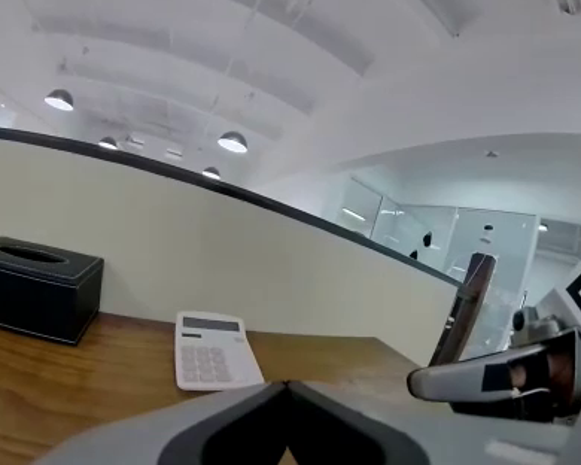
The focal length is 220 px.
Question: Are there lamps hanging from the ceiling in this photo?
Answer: Yes, there are.

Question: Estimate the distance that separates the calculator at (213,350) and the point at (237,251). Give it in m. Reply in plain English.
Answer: The distance of the calculator at (213,350) from the point at (237,251) is about 0.189 m.

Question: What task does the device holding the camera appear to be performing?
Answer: Possibly approaching or handling items on a desk

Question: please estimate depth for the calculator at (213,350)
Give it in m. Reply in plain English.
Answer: Looking through the camera, the calculator at (213,350) is about 0.289 m away.

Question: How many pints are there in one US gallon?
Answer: Eight pints

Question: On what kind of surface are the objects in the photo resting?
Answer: They are resting on a brown wooden desktop.

